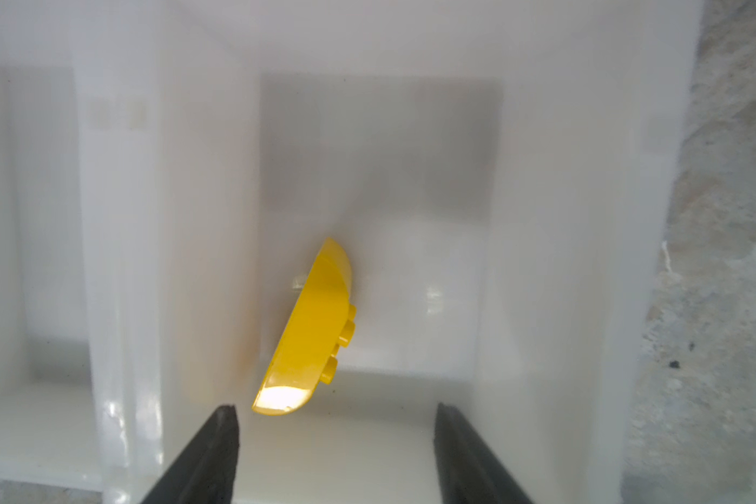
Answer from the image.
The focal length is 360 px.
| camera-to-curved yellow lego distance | 0.132 m |
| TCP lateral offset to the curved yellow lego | left by 0.009 m |
